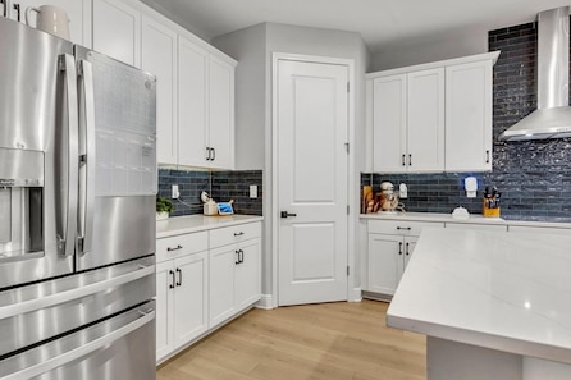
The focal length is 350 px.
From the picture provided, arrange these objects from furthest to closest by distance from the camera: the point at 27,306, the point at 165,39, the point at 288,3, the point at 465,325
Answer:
the point at 288,3 > the point at 165,39 > the point at 27,306 > the point at 465,325

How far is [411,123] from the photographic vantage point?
12.8 ft

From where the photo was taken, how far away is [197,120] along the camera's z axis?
2894 millimetres

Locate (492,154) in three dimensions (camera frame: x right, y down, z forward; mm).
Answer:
(2066, -363, 3875)

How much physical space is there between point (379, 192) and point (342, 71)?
1506 mm

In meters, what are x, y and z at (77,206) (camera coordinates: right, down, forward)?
(-0.83, 0.07, 1.26)

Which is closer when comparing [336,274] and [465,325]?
[465,325]

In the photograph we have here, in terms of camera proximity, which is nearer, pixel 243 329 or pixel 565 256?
pixel 565 256

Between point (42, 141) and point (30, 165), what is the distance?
0.10 meters

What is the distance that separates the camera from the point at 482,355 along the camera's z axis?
1.55m

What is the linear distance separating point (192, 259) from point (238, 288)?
0.74 meters

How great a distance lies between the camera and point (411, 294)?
3.29 feet

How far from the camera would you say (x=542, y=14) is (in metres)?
3.61

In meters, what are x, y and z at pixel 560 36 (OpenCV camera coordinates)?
(2.47, -1.41, 3.58)

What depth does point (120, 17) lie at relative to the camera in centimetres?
211

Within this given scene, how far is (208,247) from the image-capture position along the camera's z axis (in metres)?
2.52

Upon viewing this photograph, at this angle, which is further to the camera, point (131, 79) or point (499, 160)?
point (499, 160)

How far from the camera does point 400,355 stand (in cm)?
256

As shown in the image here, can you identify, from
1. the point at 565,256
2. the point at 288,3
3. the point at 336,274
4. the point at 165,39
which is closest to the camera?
the point at 565,256

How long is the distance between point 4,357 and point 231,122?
270cm

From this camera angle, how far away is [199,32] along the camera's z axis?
3490 millimetres

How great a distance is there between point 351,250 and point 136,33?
2.79 m

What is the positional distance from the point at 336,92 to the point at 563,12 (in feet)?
6.89
